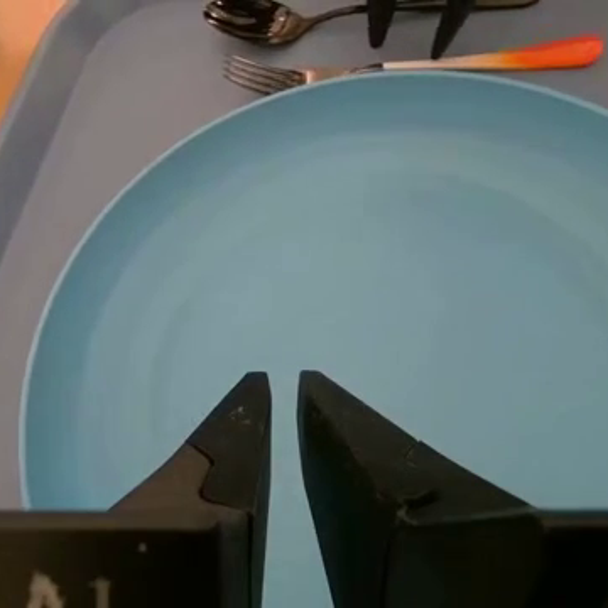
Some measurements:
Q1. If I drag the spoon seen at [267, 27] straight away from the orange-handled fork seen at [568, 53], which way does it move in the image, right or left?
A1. Left.

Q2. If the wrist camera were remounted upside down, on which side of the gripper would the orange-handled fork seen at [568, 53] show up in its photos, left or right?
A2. Left.

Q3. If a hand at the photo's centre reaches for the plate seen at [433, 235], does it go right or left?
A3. Right.

